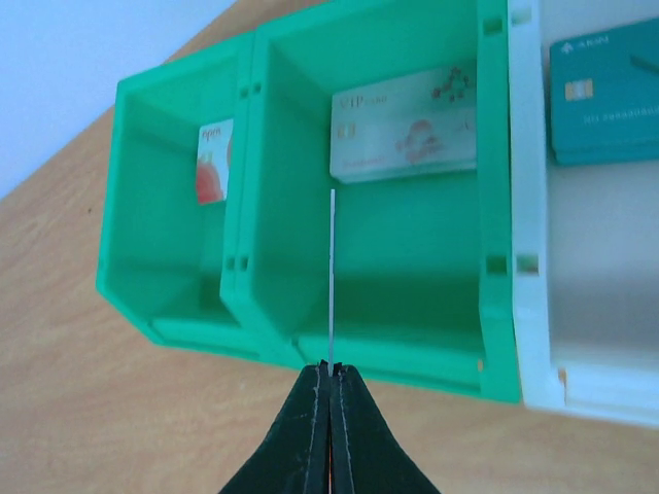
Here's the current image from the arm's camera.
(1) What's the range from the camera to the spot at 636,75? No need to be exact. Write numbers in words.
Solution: one hundred sixty-nine millimetres
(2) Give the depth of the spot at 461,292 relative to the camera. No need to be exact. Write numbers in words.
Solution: two hundred fourteen millimetres
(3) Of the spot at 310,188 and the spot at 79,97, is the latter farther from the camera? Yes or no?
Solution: yes
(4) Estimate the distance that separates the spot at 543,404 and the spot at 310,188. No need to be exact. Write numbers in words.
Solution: one hundred fifty-three millimetres
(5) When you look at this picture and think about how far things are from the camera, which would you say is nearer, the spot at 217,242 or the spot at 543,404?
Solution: the spot at 543,404
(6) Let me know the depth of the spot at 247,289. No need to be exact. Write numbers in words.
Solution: one hundred ninety millimetres
